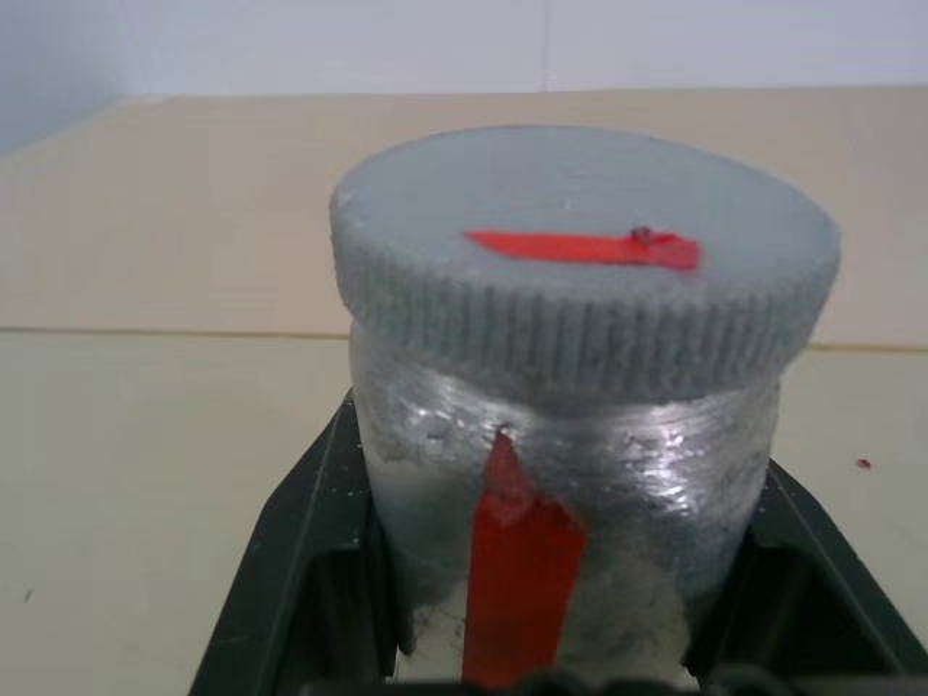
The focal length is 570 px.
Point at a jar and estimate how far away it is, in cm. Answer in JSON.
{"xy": [619, 421], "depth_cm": 5.2}
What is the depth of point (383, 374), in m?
0.057
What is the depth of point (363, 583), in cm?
6.1
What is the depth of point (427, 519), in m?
0.058
